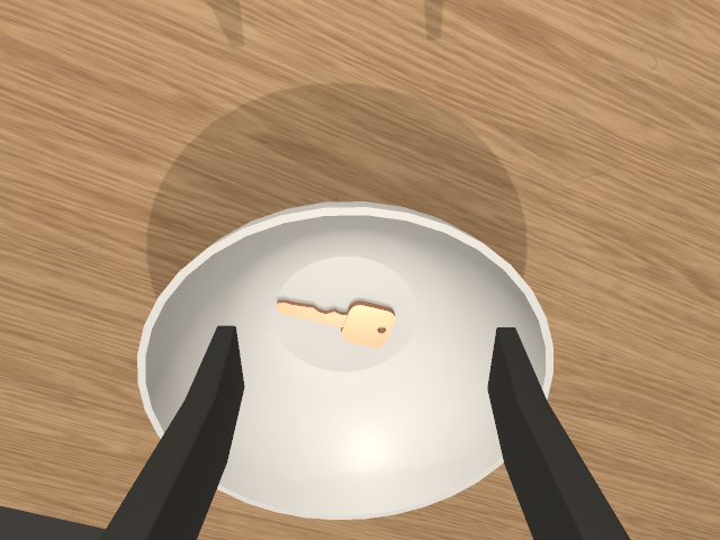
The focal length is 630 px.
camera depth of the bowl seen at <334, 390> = 12.3 inches
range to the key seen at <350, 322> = 11.3 inches
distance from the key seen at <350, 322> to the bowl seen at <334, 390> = 1.8 inches
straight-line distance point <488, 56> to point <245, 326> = 6.1 inches
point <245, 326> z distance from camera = 11.3 inches
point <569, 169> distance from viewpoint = 10.2 inches
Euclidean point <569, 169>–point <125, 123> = 7.0 inches
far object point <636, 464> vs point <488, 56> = point <636, 464>
